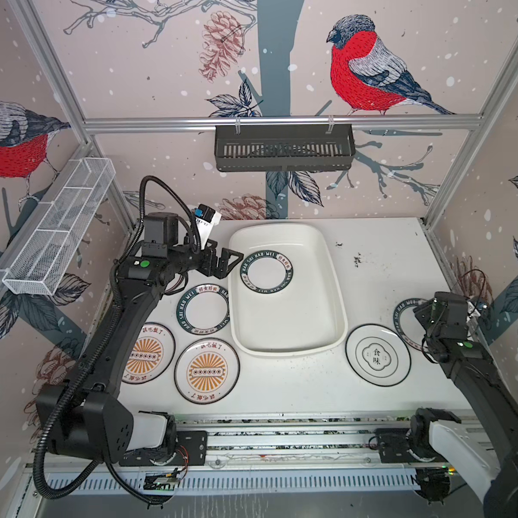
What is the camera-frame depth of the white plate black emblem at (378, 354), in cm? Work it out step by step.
Real span ≈ 18.0 cm
Opposite edges: (371, 385), (385, 324)
Apparent span = √((385 - 371)² + (385 - 324)²) = 63 px
Focal length ≈ 310 px
Depth = focal length · real span / apparent span = 310 · 18.0 / 63 = 88.6 cm
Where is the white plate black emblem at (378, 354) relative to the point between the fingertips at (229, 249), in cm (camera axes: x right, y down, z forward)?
40.9, 29.6, 11.2
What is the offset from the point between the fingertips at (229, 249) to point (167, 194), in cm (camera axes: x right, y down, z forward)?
-11.6, -11.7, -11.8
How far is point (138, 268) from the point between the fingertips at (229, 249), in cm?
26.6
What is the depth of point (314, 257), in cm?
110.8
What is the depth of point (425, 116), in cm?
93.8
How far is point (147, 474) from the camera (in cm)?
72.7
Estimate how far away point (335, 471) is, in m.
0.72
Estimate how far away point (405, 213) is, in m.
1.23
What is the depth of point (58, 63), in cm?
81.7
